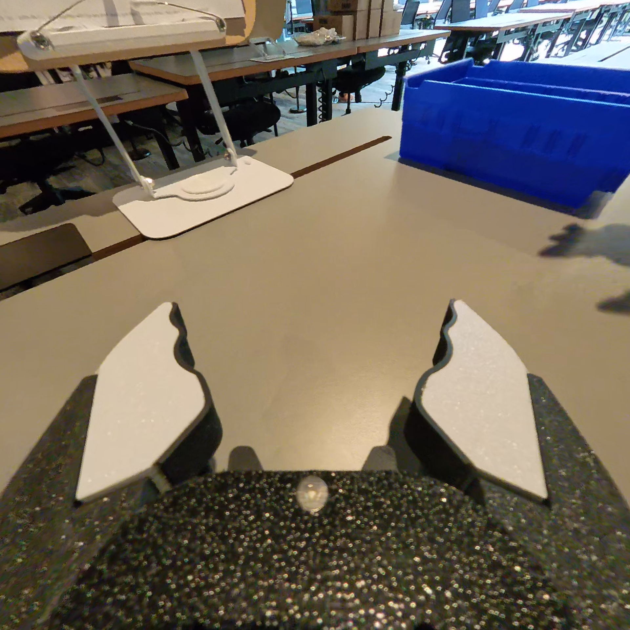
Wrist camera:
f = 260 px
- The point at (94, 249) — depth?
- 0.30 m
- What's the additional depth of the point at (587, 43) compared with the point at (330, 9)?
- 2.44 m
- Depth comparison between the point at (541, 604) and the point at (547, 54): which is farther?
- The point at (547, 54)
- Estimate how far the point at (101, 94) lies from the point at (330, 9) in the physical scene.
- 1.86 m
